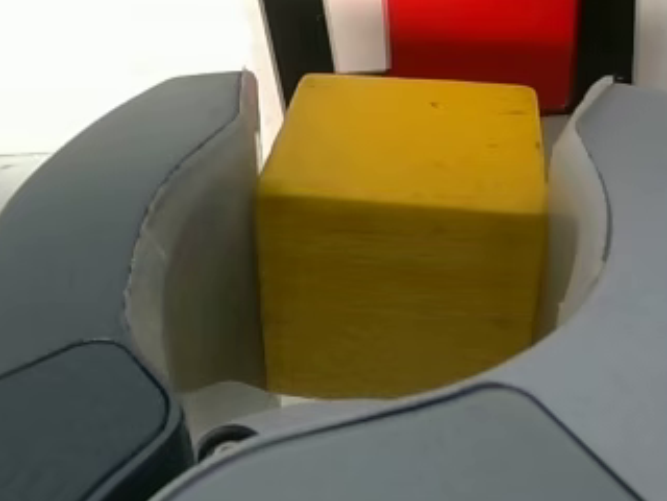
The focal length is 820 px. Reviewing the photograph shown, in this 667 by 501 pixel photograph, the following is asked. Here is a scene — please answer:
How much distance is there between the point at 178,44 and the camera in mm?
233

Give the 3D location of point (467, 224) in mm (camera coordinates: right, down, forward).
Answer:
(18, -4, 112)

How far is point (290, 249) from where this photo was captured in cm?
11.9

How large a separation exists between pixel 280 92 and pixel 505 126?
0.404 feet

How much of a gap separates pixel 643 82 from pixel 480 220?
0.132m

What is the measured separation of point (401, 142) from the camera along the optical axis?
12.3cm

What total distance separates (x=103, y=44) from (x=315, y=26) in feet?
0.218

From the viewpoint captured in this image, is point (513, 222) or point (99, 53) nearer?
point (513, 222)

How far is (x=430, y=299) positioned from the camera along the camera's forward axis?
0.395ft

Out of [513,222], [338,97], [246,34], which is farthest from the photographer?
[246,34]

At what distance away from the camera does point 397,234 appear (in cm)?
11.5

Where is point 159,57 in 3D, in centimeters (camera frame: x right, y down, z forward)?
(-5.2, -5.8, 23.7)

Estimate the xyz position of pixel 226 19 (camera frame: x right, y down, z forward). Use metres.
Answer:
(-0.031, -0.066, 0.226)

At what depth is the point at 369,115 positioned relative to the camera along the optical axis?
12.9 cm

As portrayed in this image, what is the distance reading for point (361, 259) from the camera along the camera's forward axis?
4.64 inches

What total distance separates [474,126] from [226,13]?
0.121m

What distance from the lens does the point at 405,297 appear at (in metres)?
0.121

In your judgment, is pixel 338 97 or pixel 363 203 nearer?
pixel 363 203

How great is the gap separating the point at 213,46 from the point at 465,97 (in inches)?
4.68

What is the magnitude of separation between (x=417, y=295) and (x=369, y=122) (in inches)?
1.10

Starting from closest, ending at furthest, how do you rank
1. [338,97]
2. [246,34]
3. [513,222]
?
1. [513,222]
2. [338,97]
3. [246,34]

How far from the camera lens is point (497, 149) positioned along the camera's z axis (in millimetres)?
122

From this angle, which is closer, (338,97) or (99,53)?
(338,97)
